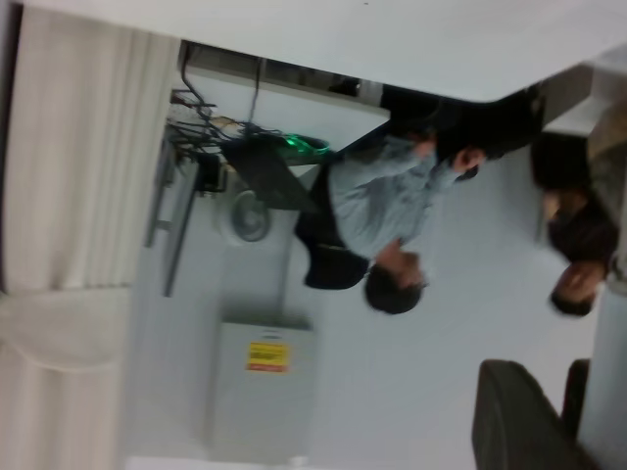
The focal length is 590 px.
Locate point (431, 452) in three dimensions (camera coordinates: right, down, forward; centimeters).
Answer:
(80.2, 138.9, 391.9)

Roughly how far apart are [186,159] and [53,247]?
70.47 inches

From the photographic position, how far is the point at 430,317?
3.822 metres

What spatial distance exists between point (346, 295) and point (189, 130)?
2.110 metres

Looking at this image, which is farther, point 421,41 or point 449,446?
point 449,446

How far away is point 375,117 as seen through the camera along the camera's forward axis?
1.369m

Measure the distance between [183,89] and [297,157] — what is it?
2.161 ft

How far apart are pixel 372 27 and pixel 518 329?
3555mm

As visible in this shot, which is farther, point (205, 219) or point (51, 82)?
point (205, 219)

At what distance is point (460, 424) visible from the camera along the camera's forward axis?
12.799 ft

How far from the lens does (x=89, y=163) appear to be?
0.748 meters

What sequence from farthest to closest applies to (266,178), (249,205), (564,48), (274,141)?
1. (249,205)
2. (266,178)
3. (274,141)
4. (564,48)

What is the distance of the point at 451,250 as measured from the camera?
147.74 inches

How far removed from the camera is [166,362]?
12.276ft

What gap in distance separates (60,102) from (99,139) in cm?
6.1

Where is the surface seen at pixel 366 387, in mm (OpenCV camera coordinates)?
(379, 957, 3884)

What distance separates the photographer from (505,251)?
12.360 feet

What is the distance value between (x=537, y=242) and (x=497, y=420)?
3.927 metres

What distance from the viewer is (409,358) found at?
3864 millimetres

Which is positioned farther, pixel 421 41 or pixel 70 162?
pixel 70 162

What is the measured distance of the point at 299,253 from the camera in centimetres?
378.2

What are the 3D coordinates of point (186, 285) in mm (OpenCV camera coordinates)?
(-763, 282, 3732)

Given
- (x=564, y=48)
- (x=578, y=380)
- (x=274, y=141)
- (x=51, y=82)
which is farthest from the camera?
(x=274, y=141)
